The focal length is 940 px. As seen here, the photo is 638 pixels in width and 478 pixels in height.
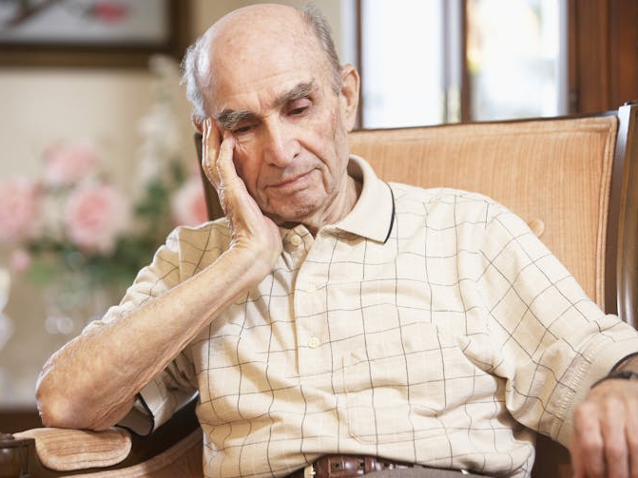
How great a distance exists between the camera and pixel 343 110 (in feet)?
5.44

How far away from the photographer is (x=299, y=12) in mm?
1602

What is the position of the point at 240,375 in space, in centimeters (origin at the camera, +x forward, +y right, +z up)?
(152, -13, -22)

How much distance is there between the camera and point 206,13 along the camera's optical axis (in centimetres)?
398

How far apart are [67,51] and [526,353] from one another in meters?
3.03

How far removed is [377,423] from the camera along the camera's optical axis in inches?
56.0

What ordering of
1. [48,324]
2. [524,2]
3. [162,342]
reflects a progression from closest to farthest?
[162,342] < [524,2] < [48,324]

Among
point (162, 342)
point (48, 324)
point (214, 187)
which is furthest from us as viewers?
point (48, 324)

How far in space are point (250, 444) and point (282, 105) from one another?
545 millimetres

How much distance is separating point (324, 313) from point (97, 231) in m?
2.05

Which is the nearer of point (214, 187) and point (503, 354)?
point (503, 354)

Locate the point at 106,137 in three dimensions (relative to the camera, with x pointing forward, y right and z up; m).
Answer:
(4.01, -0.91, 0.44)

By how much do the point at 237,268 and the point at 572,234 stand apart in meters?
0.62

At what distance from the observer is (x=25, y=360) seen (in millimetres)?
3856

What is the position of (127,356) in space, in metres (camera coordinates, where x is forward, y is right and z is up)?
(1.44, -0.29, -0.18)

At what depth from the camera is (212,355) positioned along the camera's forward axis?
5.09 ft

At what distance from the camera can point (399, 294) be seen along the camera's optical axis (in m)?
1.52

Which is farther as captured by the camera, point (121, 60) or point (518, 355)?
point (121, 60)

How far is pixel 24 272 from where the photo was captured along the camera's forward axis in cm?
382

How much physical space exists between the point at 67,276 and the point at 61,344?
0.90 feet

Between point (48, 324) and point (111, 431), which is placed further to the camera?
point (48, 324)

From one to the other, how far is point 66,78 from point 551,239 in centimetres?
283

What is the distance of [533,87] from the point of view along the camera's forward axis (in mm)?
2853
